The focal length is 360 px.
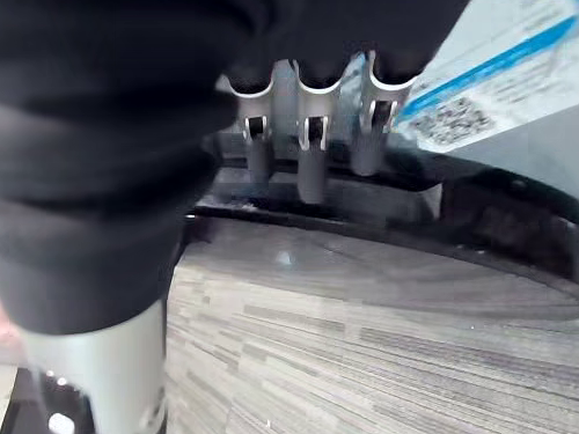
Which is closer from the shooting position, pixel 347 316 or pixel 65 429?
pixel 65 429

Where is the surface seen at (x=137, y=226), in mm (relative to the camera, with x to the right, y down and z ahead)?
(-27, 2, 62)

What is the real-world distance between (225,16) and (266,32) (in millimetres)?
16

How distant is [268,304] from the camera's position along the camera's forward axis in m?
1.104

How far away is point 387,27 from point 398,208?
12.6 cm

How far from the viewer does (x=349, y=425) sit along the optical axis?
0.761 m

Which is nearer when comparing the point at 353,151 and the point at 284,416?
the point at 353,151

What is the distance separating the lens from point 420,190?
202mm

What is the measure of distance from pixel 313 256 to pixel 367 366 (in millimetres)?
554

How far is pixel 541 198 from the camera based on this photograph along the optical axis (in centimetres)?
22.0

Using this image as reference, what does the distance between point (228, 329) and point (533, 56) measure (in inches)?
50.51

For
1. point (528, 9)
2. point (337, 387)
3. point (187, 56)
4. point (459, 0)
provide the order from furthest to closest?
point (337, 387), point (528, 9), point (459, 0), point (187, 56)

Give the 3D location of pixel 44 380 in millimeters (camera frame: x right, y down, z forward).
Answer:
(-57, 38, 80)

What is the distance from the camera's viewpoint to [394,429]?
677 mm

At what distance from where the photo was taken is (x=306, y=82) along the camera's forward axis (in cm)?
12.2

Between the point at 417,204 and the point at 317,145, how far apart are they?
0.076 meters

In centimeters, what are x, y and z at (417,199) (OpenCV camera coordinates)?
(6.6, -0.9, 19.8)

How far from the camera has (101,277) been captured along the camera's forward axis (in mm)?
65

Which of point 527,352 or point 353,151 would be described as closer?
point 353,151

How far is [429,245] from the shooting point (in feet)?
0.649

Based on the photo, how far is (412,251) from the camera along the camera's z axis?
0.228 m

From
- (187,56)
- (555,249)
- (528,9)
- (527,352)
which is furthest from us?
(527,352)

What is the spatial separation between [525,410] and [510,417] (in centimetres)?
2.4
